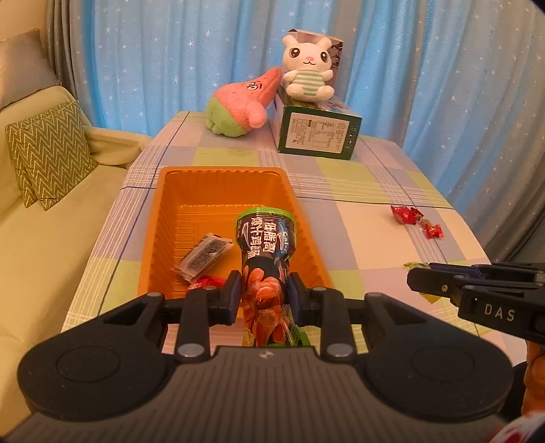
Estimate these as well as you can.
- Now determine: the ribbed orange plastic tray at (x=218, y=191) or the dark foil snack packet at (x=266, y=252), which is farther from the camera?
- That would be the ribbed orange plastic tray.
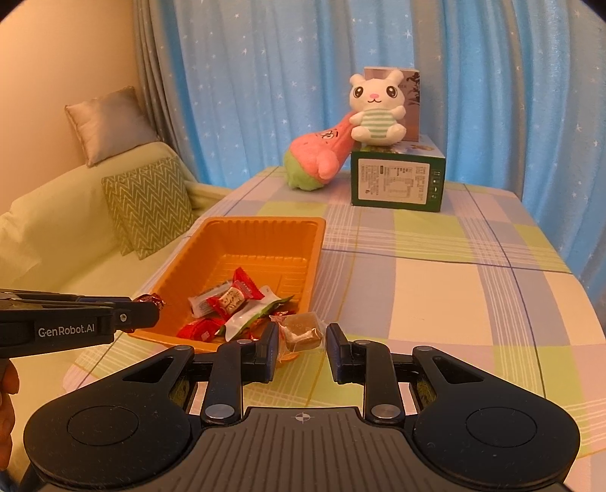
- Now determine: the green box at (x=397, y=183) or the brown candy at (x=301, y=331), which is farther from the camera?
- That would be the green box.
